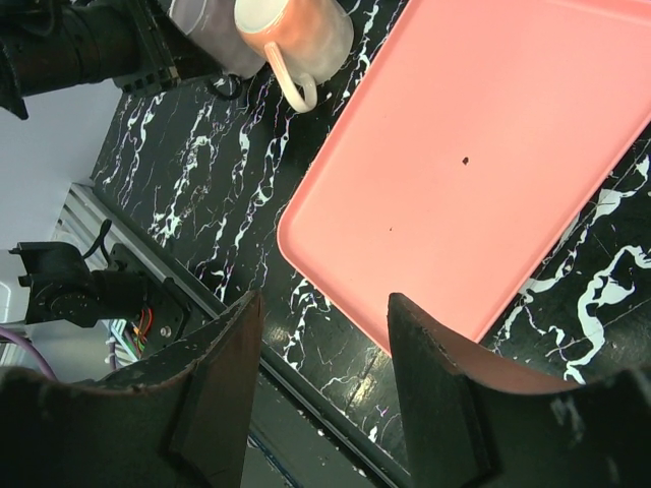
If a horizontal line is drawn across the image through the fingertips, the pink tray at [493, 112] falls above it.
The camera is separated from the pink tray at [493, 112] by 31.4 cm.
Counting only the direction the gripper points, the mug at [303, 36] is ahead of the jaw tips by 29.5 cm.
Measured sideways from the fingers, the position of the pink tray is 13.3 cm to the right.
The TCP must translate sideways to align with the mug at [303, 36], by 2.0 cm to the left.
